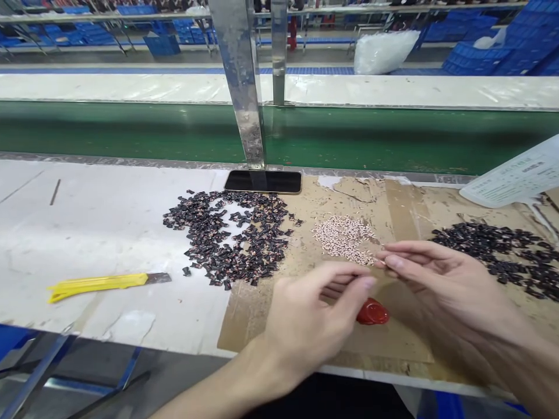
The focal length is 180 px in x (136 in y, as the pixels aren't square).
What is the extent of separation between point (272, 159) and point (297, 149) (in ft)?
0.286

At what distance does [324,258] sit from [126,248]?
0.342 m

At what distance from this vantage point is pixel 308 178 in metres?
0.399

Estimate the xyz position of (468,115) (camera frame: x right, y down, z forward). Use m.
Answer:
(0.586, -0.388, 0.585)

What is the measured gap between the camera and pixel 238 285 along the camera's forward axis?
26.4 centimetres

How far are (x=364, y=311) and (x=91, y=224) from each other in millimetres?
494

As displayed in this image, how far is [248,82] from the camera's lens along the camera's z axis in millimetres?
236

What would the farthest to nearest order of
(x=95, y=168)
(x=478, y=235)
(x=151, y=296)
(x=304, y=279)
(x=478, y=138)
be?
(x=478, y=138), (x=95, y=168), (x=478, y=235), (x=151, y=296), (x=304, y=279)

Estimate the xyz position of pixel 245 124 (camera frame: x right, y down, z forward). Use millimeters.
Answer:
(-56, -186, 297)

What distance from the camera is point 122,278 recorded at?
0.265 meters

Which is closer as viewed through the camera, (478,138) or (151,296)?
(151,296)

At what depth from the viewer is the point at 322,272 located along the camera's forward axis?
0.519 ft

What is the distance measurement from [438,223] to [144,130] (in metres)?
0.799

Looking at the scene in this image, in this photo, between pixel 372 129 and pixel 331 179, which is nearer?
pixel 331 179

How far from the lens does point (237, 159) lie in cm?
45.1

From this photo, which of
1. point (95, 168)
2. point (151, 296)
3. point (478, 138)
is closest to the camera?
point (151, 296)

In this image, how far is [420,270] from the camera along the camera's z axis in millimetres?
183

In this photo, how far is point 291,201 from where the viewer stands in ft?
1.188

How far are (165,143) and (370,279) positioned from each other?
614mm

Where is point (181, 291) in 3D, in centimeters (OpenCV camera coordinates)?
(-14.6, 16.0, 26.2)

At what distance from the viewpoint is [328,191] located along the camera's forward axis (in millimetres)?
378

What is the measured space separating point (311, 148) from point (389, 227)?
324 millimetres

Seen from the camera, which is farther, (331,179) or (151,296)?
(331,179)
